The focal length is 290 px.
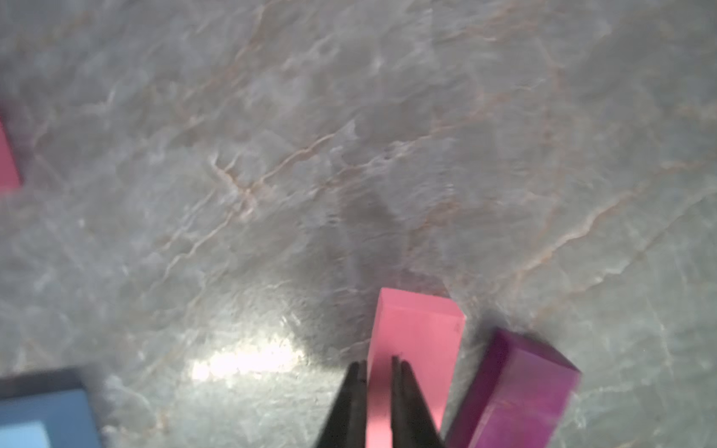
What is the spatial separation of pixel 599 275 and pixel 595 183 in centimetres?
3.5

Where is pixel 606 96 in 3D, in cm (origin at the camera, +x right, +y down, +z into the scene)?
(9.0, -4.3, 9.8)

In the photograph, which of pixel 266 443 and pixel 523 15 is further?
pixel 266 443

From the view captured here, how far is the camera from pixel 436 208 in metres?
0.105

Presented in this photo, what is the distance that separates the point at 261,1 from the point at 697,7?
15.2 centimetres

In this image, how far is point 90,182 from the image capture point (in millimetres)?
103

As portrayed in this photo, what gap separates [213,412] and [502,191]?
0.137m

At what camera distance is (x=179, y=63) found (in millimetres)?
97

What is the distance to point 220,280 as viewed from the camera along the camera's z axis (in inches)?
4.28

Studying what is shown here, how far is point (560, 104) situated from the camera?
99 millimetres

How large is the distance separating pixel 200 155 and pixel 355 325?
7.9 cm

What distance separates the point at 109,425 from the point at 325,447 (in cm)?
10.7

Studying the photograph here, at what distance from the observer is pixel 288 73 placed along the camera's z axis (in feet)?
0.320

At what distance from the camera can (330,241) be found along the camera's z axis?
0.106m

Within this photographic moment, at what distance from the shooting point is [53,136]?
0.331 feet

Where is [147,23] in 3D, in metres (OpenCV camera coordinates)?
(-0.068, -0.060, 0.095)

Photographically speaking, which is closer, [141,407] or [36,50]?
[36,50]

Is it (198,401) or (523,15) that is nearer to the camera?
(523,15)

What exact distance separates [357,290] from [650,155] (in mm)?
121

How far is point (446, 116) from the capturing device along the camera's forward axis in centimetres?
10.0

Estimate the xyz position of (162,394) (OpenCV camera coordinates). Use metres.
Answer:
(-0.075, 0.061, 0.116)
